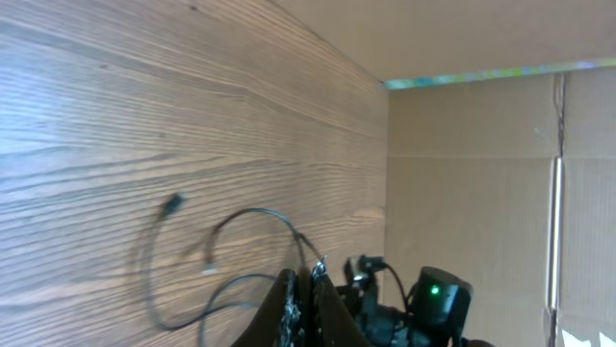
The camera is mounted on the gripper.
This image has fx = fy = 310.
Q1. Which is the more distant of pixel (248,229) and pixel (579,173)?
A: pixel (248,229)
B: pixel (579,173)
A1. B

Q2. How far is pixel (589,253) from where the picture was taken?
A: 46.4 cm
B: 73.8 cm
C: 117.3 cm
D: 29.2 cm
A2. B

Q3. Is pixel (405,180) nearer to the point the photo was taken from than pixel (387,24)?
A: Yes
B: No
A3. B

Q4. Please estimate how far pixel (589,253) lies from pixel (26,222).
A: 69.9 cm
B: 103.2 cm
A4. B

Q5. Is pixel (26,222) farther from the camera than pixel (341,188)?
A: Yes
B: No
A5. B

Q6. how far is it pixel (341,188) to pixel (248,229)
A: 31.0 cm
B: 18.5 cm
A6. A

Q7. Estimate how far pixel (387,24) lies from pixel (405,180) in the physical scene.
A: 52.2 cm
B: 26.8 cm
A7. A

